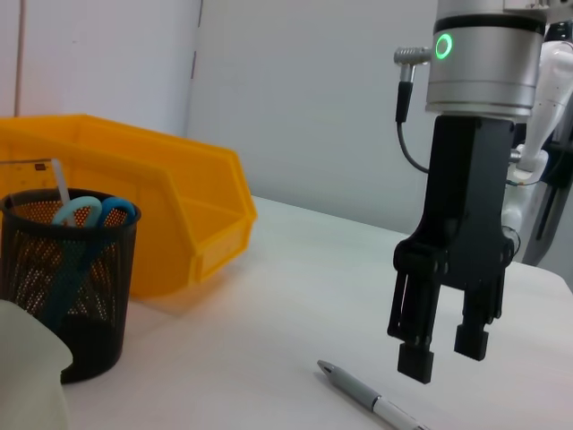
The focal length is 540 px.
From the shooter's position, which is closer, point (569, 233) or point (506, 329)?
point (506, 329)

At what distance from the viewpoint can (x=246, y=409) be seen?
35.1 centimetres

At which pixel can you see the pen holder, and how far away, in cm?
[67, 287], 33.1 cm

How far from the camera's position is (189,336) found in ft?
1.391

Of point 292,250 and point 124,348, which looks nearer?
point 124,348

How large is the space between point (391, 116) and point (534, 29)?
1.777ft

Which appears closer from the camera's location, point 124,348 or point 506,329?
point 124,348

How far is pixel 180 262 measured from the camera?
1.431 ft

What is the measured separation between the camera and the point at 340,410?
36.8 cm

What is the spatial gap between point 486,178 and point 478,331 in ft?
0.344

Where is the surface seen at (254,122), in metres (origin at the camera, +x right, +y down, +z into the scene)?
(-0.042, -0.154, 0.884)

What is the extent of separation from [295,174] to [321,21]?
234 mm

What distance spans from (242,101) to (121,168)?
1.578ft

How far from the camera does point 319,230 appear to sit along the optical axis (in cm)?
75.2

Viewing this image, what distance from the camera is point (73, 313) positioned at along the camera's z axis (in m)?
0.338

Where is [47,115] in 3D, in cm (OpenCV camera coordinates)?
(-24.4, -10.7, 57.5)

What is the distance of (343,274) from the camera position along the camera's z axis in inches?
24.05

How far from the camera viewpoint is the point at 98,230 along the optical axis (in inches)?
12.68
